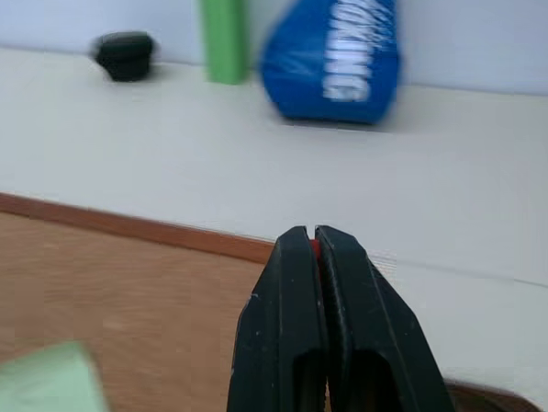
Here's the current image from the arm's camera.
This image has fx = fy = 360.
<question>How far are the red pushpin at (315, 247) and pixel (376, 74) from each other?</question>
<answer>Roughly 32.7 cm.</answer>
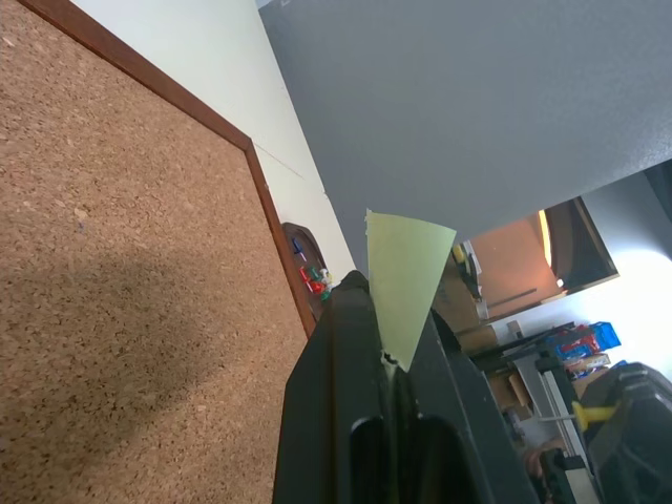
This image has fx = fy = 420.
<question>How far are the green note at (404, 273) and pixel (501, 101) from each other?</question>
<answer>Roughly 71.5 cm.</answer>
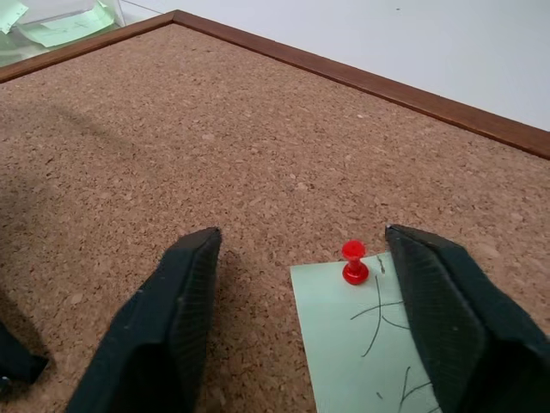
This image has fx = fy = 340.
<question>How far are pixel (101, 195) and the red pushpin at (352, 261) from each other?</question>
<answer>Roughly 9.7 cm.</answer>
